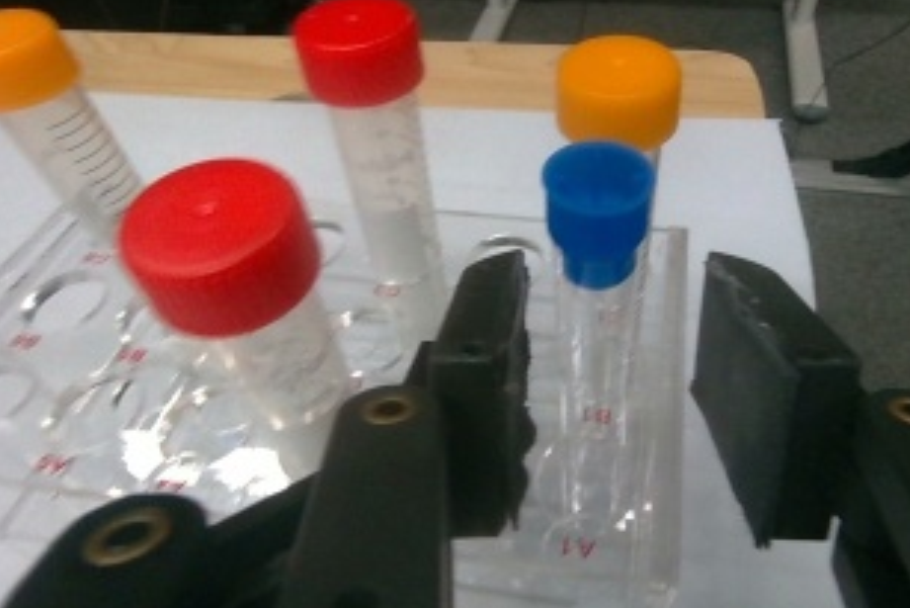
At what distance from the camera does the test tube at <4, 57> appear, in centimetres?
Roughly 11.7 centimetres.
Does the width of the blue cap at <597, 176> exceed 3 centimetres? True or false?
false
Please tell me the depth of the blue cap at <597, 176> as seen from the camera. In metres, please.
I'd estimate 0.076 metres.
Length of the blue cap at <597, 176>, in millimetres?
It's about 18 millimetres long.
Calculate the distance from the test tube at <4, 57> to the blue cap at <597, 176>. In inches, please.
About 4.6 inches apart.
